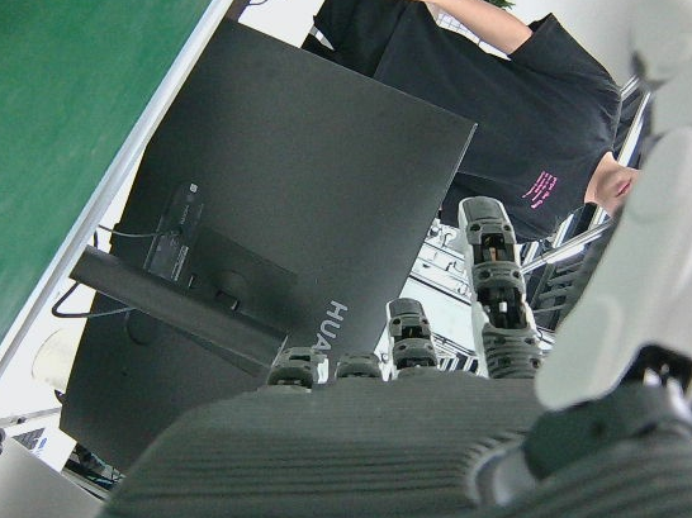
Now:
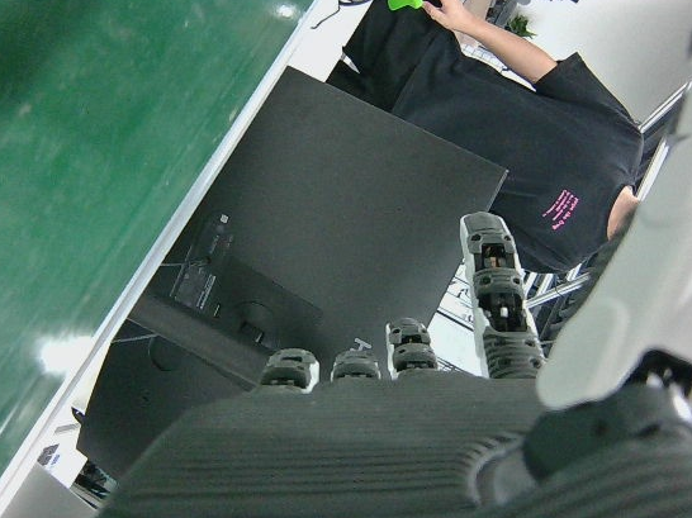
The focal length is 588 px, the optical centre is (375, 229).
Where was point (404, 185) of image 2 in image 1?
[374, 144]
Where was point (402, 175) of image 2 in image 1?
[371, 133]
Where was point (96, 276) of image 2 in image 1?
[31, 220]
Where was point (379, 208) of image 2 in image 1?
[350, 168]
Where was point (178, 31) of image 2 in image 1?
out of view
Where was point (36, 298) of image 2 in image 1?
out of view
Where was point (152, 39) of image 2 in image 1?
out of view
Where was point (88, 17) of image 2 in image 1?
out of view
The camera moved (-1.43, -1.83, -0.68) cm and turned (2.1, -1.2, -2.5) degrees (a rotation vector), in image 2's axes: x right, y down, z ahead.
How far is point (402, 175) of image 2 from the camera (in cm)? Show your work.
Match in image 1: (371, 133)
Lens distortion: small
With the camera's turn undone = (371, 133) rotated by (-2.1, 1.2, 2.5) degrees = (387, 155)
Shift in y = 155 - 175 = -20 px
Pixels from centre = 155 - 229 = -74 px
Depth = (focal length * move down - pixels from centre * move ahead) / shift = (588 * (-1.83) - (-74) * (-0.68)) / (-20) = (-1076.04 - 50.32) / (-20) = -1126.36 / (-20) = 56.3 cm
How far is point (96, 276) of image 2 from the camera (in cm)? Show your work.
Match in image 1: (31, 220)
Lens distortion: small
With the camera's turn undone = (31, 220) rotated by (-2.1, 1.2, 2.5) degrees = (48, 227)
Shift in y = 227 - 276 = -49 px
Pixels from centre = 227 - 229 = -2 px
Depth = (focal length * move down - pixels from centre * move ahead) / shift = (588 * (-1.83) - (-2) * (-0.68)) / (-49) = (-1076.04 - 1.36) / (-49) = -1077.4 / (-49) = 22.0 cm
